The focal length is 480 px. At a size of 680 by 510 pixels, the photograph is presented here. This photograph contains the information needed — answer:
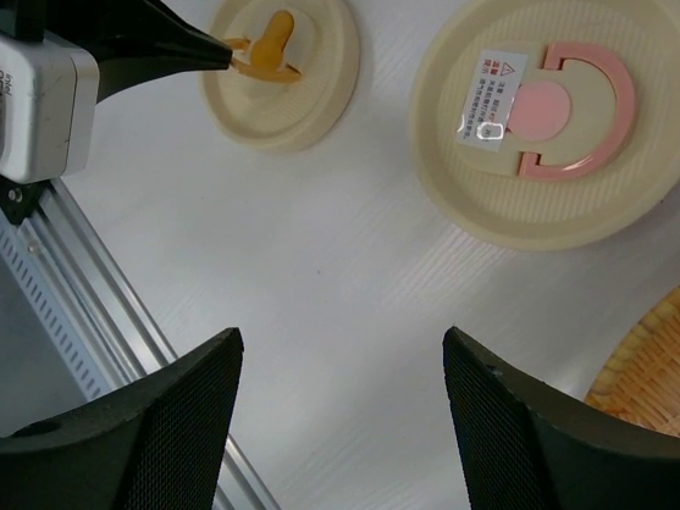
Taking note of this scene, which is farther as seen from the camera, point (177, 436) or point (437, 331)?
point (437, 331)

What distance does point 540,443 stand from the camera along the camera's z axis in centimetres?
7.4

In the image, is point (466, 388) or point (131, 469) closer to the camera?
point (131, 469)

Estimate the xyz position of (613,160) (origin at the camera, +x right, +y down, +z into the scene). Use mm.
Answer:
(107, -37, 184)

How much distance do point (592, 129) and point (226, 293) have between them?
0.903ft

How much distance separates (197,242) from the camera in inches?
15.03

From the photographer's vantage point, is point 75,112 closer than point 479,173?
Yes

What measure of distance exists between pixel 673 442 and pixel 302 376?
0.291m

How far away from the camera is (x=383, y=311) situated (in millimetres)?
307

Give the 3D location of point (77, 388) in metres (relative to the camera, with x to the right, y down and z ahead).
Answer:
(-0.259, 0.132, 0.471)

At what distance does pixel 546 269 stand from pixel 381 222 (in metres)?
0.102

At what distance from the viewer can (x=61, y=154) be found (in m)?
0.149

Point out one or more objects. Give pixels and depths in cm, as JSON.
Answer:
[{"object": "metal rail", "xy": [95, 305], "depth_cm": 44.9}]

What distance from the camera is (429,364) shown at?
29.4 centimetres

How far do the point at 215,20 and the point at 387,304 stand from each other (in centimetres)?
22.7

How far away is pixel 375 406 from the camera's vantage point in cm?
31.5

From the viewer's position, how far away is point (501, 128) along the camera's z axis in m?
0.199

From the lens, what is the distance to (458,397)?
12.8cm
